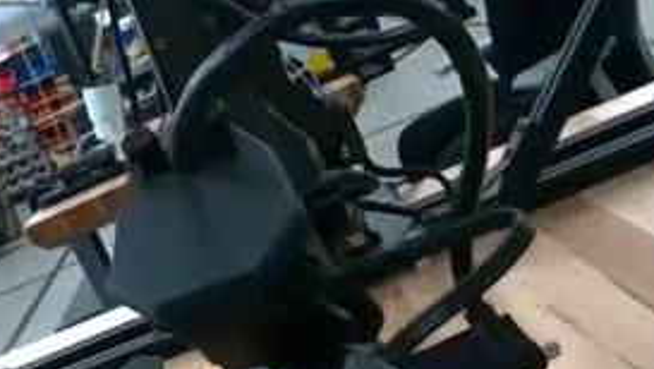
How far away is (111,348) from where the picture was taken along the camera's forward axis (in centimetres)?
63.4

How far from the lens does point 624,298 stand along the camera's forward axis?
0.456 meters

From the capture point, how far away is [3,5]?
4.478 meters

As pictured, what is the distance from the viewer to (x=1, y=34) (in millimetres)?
4512
